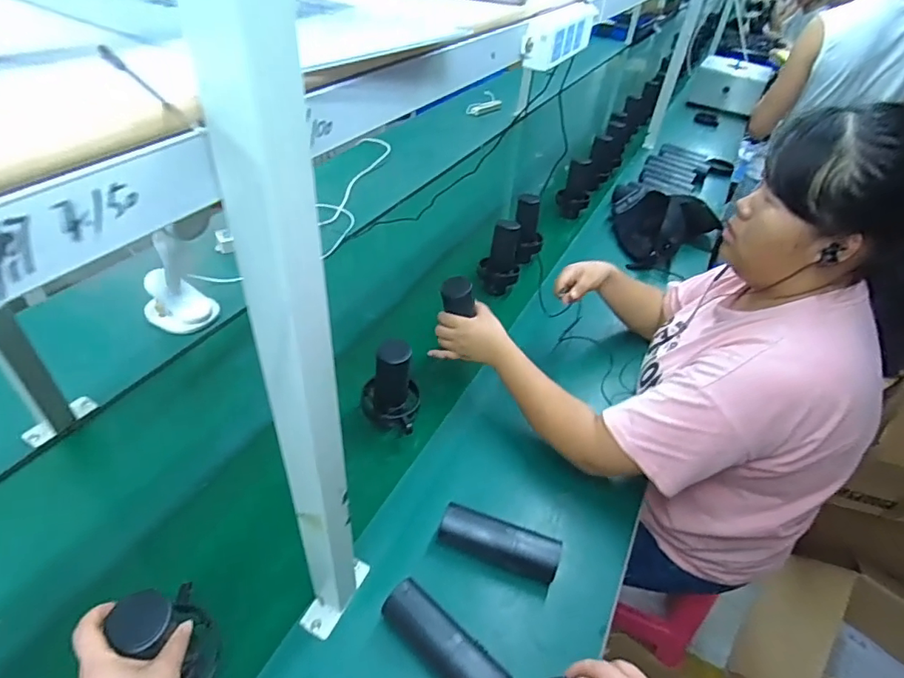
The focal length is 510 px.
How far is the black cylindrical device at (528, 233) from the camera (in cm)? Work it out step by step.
Opposite edges: (526, 193), (528, 263)
True size ~ 16.9 cm
Size in pixels = sqrt((528 - 526)**2 + (263 - 193)**2) = 70 px
Distance = focal length * true size / size in pixels = 510 * 16.9 / 70 = 123.1 cm
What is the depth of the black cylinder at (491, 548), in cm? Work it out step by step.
Opposite edges: (440, 521), (558, 565)
True size ~ 17.1 cm
Size in pixels = sqrt((558 - 440)**2 + (565 - 521)**2) = 126 px
Distance = focal length * true size / size in pixels = 510 * 17.1 / 126 = 69.2 cm
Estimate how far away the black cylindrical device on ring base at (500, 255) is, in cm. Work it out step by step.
Opposite edges: (505, 219), (495, 296)
True size ~ 17.0 cm
Size in pixels = sqrt((505 - 495)**2 + (296 - 219)**2) = 78 px
Distance = focal length * true size / size in pixels = 510 * 17.0 / 78 = 111.2 cm
